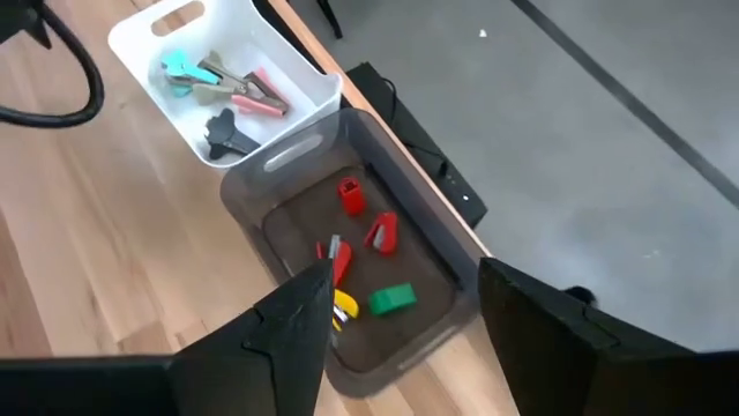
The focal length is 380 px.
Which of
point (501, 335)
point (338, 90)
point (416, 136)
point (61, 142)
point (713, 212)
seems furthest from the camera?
point (713, 212)

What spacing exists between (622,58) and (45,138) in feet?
6.348

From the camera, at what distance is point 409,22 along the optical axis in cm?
163.2

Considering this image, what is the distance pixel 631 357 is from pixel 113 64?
1.747 ft

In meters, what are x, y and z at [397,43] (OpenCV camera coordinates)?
(0.092, -0.698, 1.581)

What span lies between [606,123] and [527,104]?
318 millimetres

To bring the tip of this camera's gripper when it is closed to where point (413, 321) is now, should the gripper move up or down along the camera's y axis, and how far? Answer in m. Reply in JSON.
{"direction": "down", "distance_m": 0.081}

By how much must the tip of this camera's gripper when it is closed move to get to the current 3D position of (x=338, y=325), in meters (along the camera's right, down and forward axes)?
(-0.042, 0.081, 0.206)

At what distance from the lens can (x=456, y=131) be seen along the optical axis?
1.410 m

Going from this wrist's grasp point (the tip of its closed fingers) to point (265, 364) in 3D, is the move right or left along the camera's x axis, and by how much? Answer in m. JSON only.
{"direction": "left", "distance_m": 0.027}

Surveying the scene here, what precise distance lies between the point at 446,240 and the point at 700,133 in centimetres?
170.4

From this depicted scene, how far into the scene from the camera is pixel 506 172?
4.423 feet

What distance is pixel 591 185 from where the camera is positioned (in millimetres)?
1342

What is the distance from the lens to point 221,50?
1.368 feet

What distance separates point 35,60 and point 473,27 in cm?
158.8

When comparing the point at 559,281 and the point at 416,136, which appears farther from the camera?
the point at 559,281

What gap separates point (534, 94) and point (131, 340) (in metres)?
1.557

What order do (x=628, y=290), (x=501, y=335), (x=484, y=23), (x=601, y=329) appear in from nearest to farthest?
1. (x=601, y=329)
2. (x=501, y=335)
3. (x=628, y=290)
4. (x=484, y=23)

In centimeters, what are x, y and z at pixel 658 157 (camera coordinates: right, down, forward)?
(107.3, -19.0, 140.4)

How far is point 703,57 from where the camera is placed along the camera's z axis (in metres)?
1.608

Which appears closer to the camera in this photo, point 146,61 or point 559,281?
point 146,61

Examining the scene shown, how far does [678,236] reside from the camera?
50.48 inches

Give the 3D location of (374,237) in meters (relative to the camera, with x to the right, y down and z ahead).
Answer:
(-0.001, 0.027, 0.346)

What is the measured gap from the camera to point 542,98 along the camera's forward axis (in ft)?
4.878

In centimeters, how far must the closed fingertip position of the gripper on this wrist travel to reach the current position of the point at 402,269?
23.7

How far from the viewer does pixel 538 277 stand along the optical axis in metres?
1.202

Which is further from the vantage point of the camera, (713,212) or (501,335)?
(713,212)
